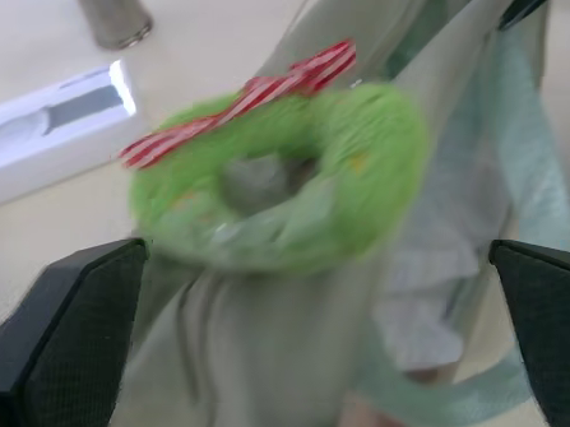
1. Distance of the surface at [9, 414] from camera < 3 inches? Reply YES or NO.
YES
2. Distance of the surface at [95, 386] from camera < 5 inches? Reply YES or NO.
YES
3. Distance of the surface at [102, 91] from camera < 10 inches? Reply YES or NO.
NO
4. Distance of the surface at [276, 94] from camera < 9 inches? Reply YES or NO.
YES
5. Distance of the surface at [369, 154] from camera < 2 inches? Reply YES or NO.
NO
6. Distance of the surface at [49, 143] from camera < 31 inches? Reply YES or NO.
YES
